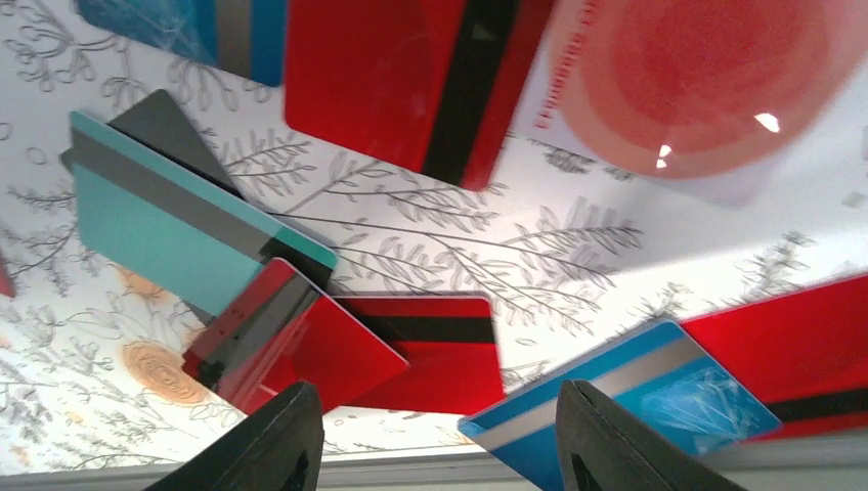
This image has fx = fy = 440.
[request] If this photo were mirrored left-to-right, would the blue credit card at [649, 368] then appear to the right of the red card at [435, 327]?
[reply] No
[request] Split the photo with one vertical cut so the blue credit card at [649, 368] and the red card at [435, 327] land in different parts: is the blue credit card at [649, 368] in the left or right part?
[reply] Right
